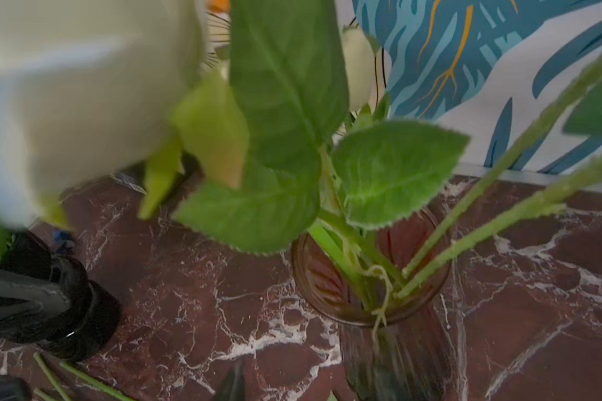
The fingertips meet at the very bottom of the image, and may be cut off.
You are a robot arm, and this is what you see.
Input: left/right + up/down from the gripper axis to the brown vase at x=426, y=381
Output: The gripper should go 98 mm to the right and 184 mm down.
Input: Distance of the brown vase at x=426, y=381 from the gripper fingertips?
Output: I'd put it at 247 mm.
